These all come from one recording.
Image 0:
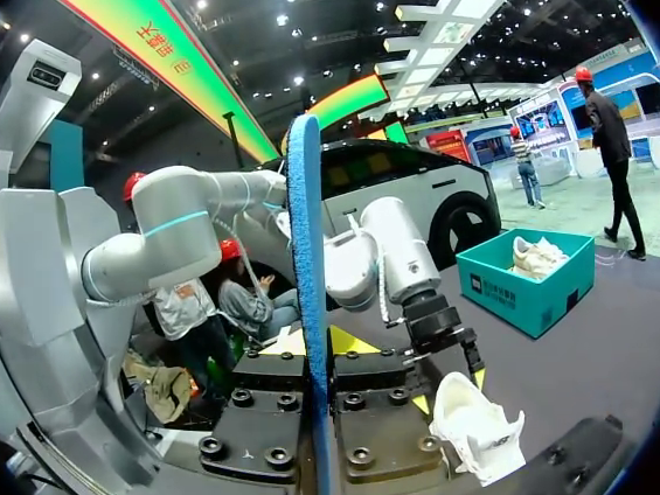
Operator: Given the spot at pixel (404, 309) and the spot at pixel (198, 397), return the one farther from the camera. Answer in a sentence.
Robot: Given the spot at pixel (404, 309) and the spot at pixel (198, 397), the farther one from the lens is the spot at pixel (198, 397).
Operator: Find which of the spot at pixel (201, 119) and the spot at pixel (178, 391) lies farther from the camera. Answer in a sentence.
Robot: Seen from the camera, of the spot at pixel (201, 119) and the spot at pixel (178, 391) the further one is the spot at pixel (201, 119).
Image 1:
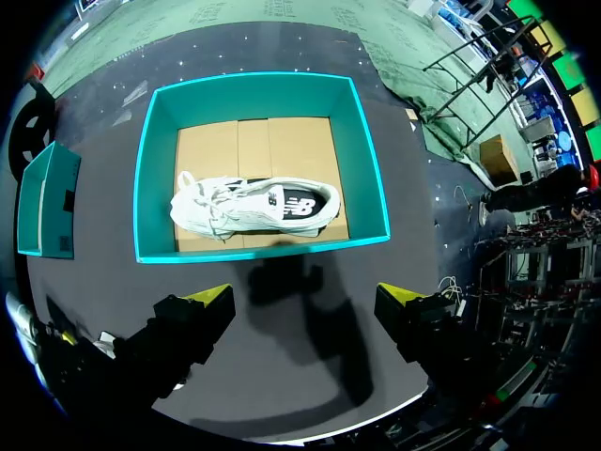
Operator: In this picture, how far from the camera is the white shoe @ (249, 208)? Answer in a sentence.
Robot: The camera is separated from the white shoe @ (249, 208) by 0.9 feet.
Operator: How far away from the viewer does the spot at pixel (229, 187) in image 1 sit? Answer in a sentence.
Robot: Measured from the camera, the spot at pixel (229, 187) in image 1 is 1.0 feet away.
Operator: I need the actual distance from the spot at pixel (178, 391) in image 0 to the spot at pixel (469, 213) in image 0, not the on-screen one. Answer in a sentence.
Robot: A straight line from the spot at pixel (178, 391) in image 0 to the spot at pixel (469, 213) in image 0 would be 11.4 feet long.
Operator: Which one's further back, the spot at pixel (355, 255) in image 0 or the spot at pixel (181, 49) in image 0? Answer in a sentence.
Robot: From the camera's viewpoint, the farther of the spot at pixel (355, 255) in image 0 and the spot at pixel (181, 49) in image 0 is the spot at pixel (181, 49) in image 0.
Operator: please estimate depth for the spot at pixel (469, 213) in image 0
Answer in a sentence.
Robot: The spot at pixel (469, 213) in image 0 appears at a camera distance of 9.0 feet.
